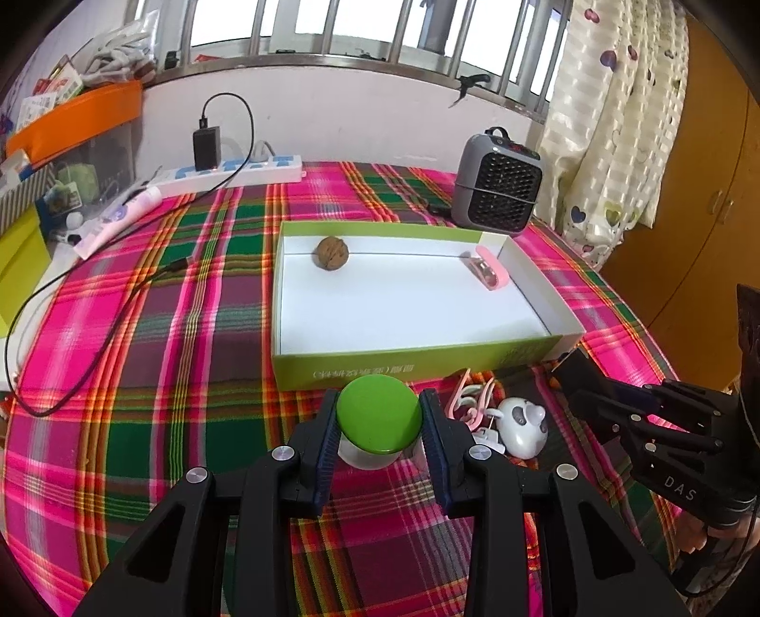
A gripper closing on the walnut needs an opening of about 0.027 meters.
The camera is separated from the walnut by 0.236 meters.
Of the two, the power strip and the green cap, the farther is the power strip.
